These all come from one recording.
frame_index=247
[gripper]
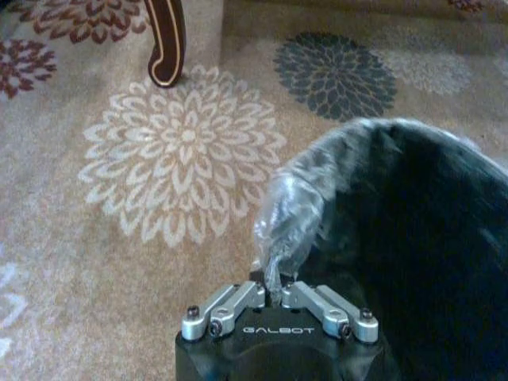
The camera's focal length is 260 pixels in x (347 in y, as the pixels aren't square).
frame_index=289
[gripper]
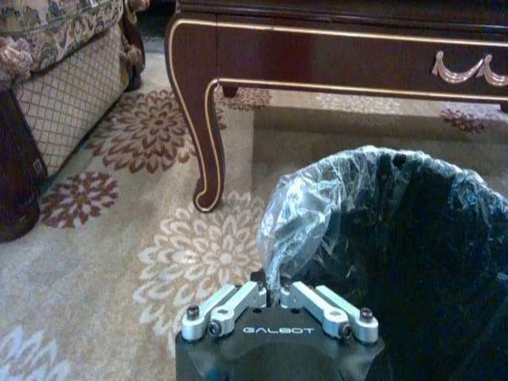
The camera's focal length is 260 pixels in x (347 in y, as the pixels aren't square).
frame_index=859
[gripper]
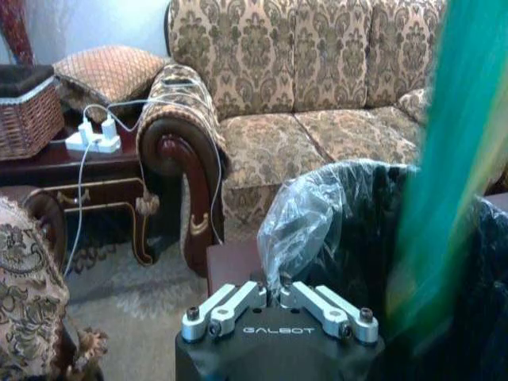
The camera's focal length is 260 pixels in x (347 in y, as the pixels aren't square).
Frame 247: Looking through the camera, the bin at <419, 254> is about 24.2 centimetres away.
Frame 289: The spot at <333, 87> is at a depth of 61.3 centimetres.
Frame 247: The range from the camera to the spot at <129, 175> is 53.0 centimetres.
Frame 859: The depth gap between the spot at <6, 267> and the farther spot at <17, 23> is 81.6 centimetres.
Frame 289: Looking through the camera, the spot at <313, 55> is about 57.9 centimetres away.
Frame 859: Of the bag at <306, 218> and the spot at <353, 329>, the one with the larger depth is the bag at <306, 218>.
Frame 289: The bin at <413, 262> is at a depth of 24.6 centimetres.
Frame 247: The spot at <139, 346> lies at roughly 37.9 centimetres from the camera.
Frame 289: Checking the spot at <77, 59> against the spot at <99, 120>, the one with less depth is the spot at <77, 59>.
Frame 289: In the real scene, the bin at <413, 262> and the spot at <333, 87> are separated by 43.9 centimetres, point to point.
